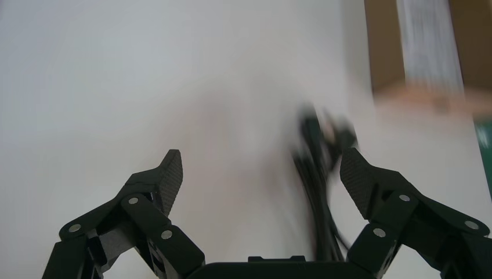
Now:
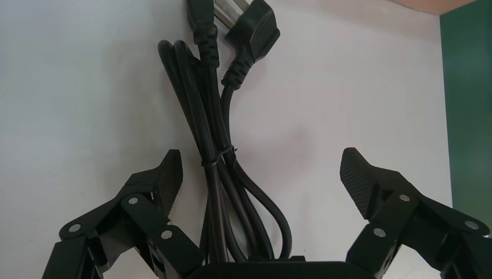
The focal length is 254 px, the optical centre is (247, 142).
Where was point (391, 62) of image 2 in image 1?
[421, 158]
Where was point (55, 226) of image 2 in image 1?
hidden
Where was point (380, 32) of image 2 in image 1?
[411, 137]
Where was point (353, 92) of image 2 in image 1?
hidden
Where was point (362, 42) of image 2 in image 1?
[398, 146]
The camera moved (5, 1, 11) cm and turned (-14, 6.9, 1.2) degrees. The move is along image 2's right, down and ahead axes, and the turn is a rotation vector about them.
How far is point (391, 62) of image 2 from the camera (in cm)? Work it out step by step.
In image 1: (421, 158)
Lens distortion: small
Without the rotation = (421, 158) rotated by (14, -6.9, -1.2) degrees = (381, 93)
Shift in y = 93 − 62 = 31 px
Pixels from centre = 93 − 142 = -49 px
Depth = (focal length × move down − pixels from centre × move ahead) ÷ shift = (254 × 1 − (-49) × 11) ÷ 31 = (254 − (-539)) ÷ 31 = 793 ÷ 31 = 25.6 cm
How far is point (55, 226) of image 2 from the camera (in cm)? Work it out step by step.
In image 1: hidden, so can't triangulate
Estimated depth ≈ 12.5 cm
